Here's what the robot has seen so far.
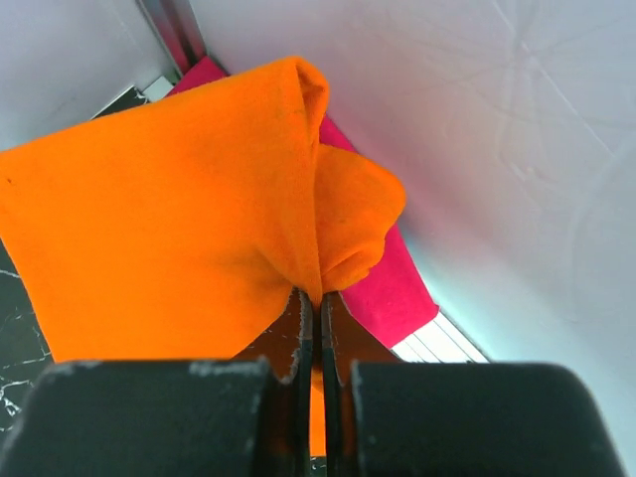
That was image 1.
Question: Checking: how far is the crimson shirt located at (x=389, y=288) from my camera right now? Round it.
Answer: roughly 28 cm

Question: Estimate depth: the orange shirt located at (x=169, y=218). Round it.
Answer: roughly 15 cm

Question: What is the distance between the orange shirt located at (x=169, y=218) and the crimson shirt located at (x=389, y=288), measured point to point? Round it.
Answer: roughly 18 cm

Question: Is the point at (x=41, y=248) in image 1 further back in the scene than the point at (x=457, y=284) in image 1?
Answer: no

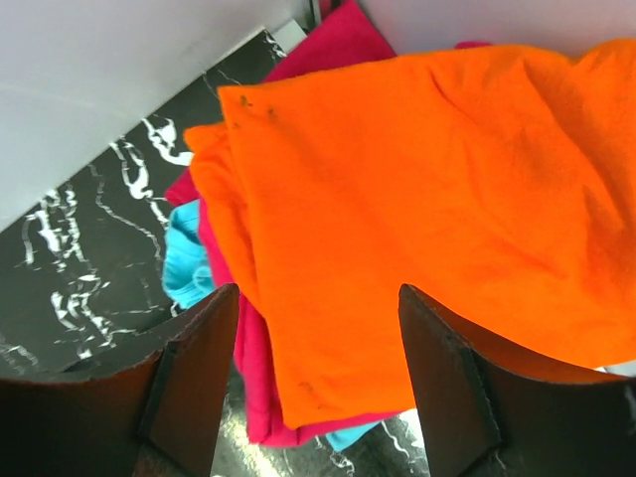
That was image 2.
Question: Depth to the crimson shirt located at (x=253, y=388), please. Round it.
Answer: roughly 25 cm

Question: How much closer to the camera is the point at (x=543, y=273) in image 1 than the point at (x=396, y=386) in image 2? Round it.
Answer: 5 cm

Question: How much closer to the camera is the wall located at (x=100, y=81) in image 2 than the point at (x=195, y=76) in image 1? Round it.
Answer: 8 cm

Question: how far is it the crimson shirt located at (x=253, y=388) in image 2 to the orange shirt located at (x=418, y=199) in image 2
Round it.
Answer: roughly 16 cm

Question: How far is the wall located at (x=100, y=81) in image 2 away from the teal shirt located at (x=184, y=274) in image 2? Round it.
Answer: roughly 14 cm

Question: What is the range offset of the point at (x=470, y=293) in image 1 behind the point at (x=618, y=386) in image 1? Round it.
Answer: roughly 7 cm

